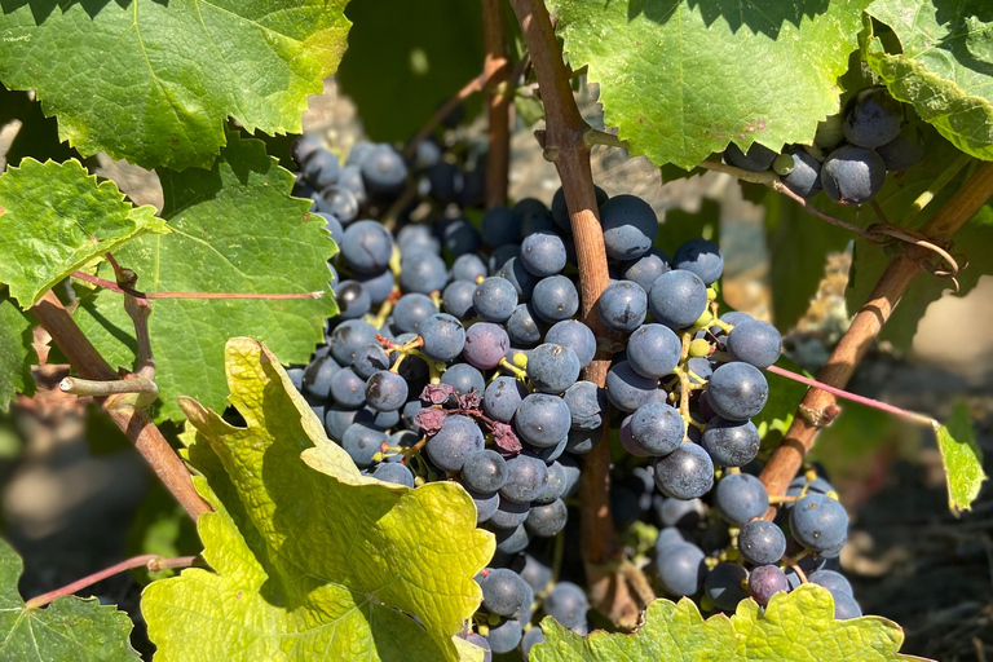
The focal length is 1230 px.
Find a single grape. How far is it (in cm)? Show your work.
Position in the image: (627, 226)
Edge pixels: (626, 195), (630, 259)
Apparent span = √((630 - 626)² + (259 - 195)²) = 64 px
Actual span ≈ 1.5 cm
Distance = focal length · actual span / apparent span = 1230 · 1.5 / 64 = 28.8 cm
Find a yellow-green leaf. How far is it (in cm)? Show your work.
Position in the image: (961, 458)
Edge pixels: (956, 405), (965, 510)
Apparent span = √((965 - 956)² + (510 - 405)²) = 105 px
Actual span ≈ 2.5 cm
Distance = focal length · actual span / apparent span = 1230 · 2.5 / 105 = 29.3 cm
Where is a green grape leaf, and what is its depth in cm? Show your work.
Position in the image: (221, 257)
Edge pixels: (159, 415), (291, 175)
Apparent span = √((291 - 159)² + (415 - 175)²) = 274 px
Actual span ≈ 6.8 cm
Distance = focal length · actual span / apparent span = 1230 · 6.8 / 274 = 30.5 cm
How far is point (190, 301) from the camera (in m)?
0.307
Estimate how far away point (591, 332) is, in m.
0.286
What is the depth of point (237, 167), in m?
0.303
